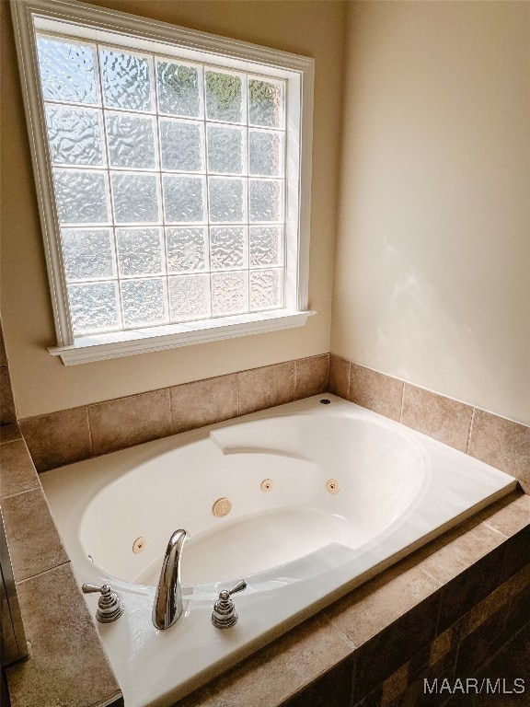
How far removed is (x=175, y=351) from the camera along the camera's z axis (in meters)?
2.01

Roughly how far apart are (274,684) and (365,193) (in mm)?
1946

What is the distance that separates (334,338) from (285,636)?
1.64m

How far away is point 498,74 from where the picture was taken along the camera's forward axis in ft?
5.08

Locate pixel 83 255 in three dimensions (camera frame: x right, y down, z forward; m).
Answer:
(-0.72, -0.39, 1.79)

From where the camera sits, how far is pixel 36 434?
5.76 feet

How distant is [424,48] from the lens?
178 cm

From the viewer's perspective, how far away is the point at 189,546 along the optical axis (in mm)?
2002

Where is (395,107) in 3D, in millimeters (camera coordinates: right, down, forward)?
(559, -1057, 1942)

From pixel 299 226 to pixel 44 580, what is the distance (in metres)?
1.79

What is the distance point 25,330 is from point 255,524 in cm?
132

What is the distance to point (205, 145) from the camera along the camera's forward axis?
1979 millimetres

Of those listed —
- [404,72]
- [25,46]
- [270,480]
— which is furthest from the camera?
[270,480]

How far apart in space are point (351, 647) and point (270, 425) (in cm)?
124

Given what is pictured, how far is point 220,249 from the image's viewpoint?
2.14 meters

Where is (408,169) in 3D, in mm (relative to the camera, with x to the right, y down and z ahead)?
(611, -784, 1933)

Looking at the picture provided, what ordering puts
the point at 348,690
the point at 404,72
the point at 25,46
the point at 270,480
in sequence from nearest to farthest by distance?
the point at 348,690 < the point at 25,46 < the point at 404,72 < the point at 270,480

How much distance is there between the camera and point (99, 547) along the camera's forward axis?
1.62 meters

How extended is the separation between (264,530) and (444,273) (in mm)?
1402

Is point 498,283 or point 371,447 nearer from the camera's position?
point 498,283

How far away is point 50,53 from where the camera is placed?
62.2 inches

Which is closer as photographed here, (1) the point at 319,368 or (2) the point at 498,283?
(2) the point at 498,283

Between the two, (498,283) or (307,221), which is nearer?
(498,283)
